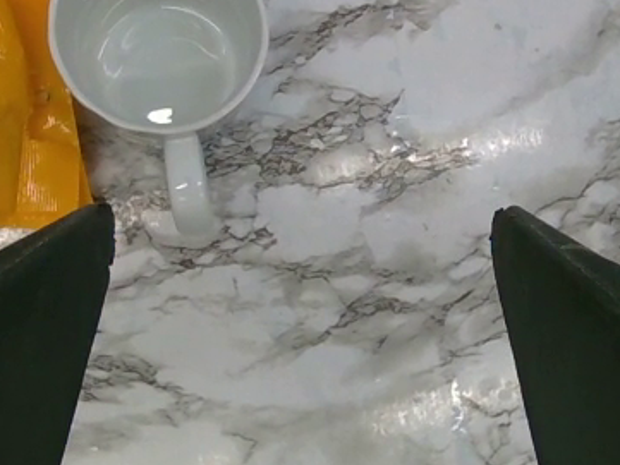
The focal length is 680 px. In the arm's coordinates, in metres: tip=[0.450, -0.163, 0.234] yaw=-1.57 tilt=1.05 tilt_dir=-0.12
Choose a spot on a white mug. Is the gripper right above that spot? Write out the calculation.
White mug: at (158, 21)
Going straight down, the gripper lands at: (232, 238)
Offset right in the picture ≈ -0.043 m
Offset up in the picture ≈ 0.114 m
Picture right, in the arm's axes = (cos(yaw), sin(yaw)) = (cos(-1.57), sin(-1.57)) = (0.001, -1.000)
Picture up, in the arm's axes = (-sin(yaw), cos(yaw)) = (1.000, 0.001)
Move = offset right · picture right + offset up · picture up = -0.043 · (0.001, -1.000) + 0.114 · (1.000, 0.001) = (0.114, 0.043) m
New position = tip + move = (0.450, -0.163) + (0.114, 0.043) = (0.564, -0.120) m
Length of the move = √(0.114² + 0.043²) = 0.122 m
Lined up (within 0.02 m)? 0.122 ≥ 0.02, so no
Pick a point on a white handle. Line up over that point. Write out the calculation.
White handle: at (196, 223)
Going straight down, the gripper lands at: (232, 238)
Offset right in the picture ≈ -0.020 m
Offset up in the picture ≈ 0.005 m
Picture right, in the arm's axes = (cos(yaw), sin(yaw)) = (cos(-1.57), sin(-1.57)) = (0.001, -1.000)
Picture up, in the arm's axes = (-sin(yaw), cos(yaw)) = (1.000, 0.001)
Move = offset right · picture right + offset up · picture up = -0.020 · (0.001, -1.000) + 0.005 · (1.000, 0.001) = (0.005, 0.020) m
New position = tip + move = (0.450, -0.163) + (0.005, 0.020) = (0.455, -0.143) m
Length of the move = √(0.005² + 0.020²) = 0.021 m
Lined up before the move (within 0.02 m)? 0.021 ≥ 0.02, so no
